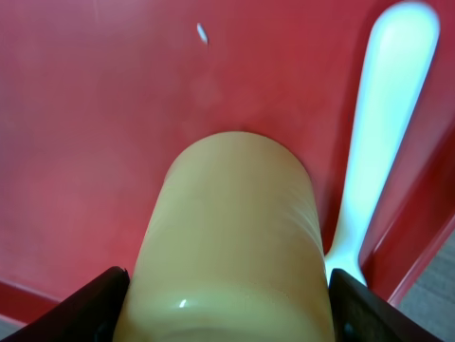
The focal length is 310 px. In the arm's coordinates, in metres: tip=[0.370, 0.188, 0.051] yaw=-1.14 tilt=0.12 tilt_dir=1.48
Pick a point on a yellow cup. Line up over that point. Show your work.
Yellow cup: pixel (229, 284)
Going straight down, the gripper lands at: (238, 197)
Offset right in the picture ≈ 0.003 m
Offset up in the picture ≈ 0.019 m (as if seen from straight overhead; perspective puts the point's pixel below the landing spot)
Picture right, in the arm's axes = (cos(yaw), sin(yaw)) = (cos(-1.14), sin(-1.14)) = (0.418, -0.909)
Picture up, in the arm's axes = (-sin(yaw), cos(yaw)) = (0.909, 0.418)
Move = offset right × picture right + offset up × picture up = 0.003 × (0.418, -0.909) + 0.019 × (0.909, 0.418) = (0.019, 0.005) m
Target = tip + move = (0.370, 0.188) + (0.019, 0.005) = (0.389, 0.193) m
Distance to move = √(0.019² + 0.005²) = 0.01965 m
Lined up before the move (within 0.02 m)? 0.01965 < 0.02, so yes
